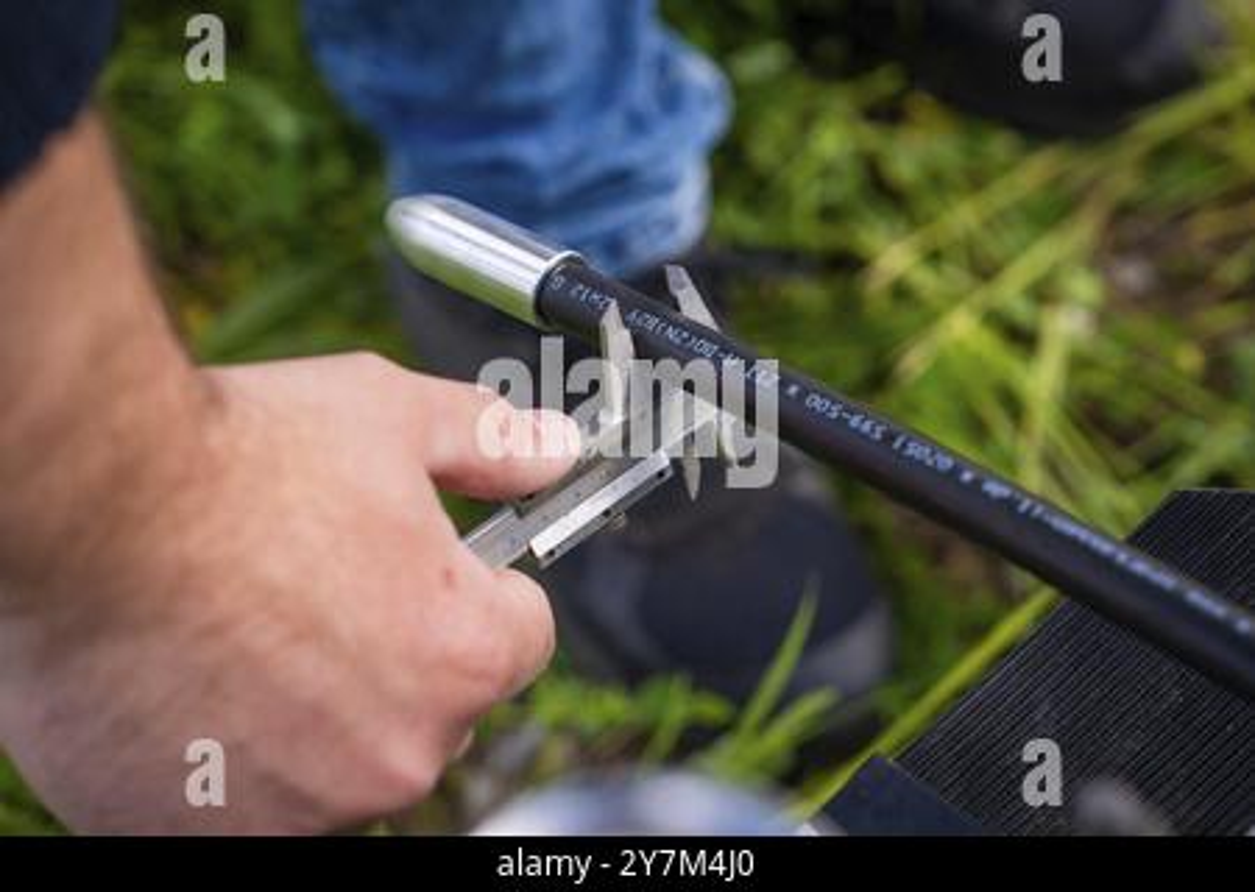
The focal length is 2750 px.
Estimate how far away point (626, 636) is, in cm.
111.5
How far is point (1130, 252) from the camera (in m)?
1.253
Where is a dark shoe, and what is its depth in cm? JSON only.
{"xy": [690, 556], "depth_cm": 112.3}
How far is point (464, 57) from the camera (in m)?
1.038
